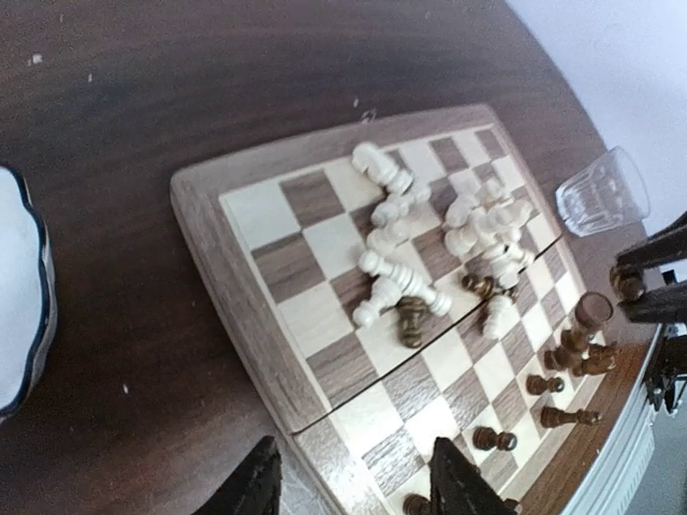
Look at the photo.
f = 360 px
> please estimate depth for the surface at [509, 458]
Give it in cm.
20.9
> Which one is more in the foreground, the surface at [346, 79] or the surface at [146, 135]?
surface at [146, 135]
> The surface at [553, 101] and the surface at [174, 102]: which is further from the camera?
surface at [553, 101]
